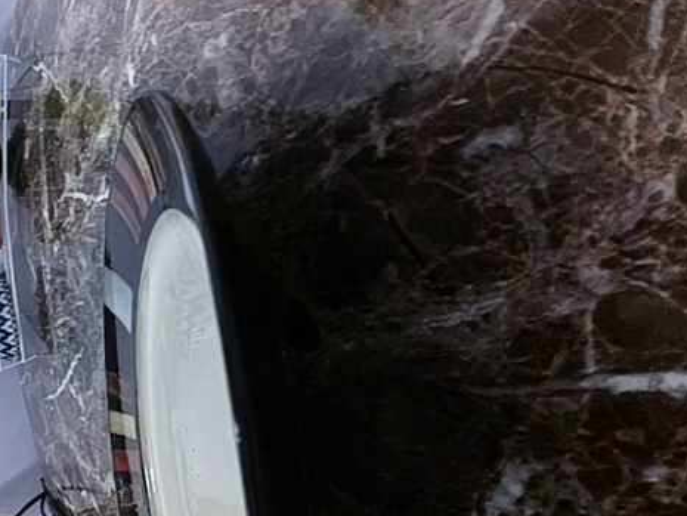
| closest to lens, pixel (58, 207) or pixel (59, 515) | Pixel (58, 207). |
| pixel (506, 493)/pixel (123, 53) closer to camera | Pixel (506, 493). |
| pixel (507, 11) vs pixel (417, 157) nearer | Pixel (507, 11). |
| depth at pixel (378, 98) | 12 centimetres. |
| direct distance pixel (506, 493)–pixel (123, 53) | 26 centimetres. |
| Euclidean pixel (58, 207)–pixel (59, 515) | 52 centimetres. |
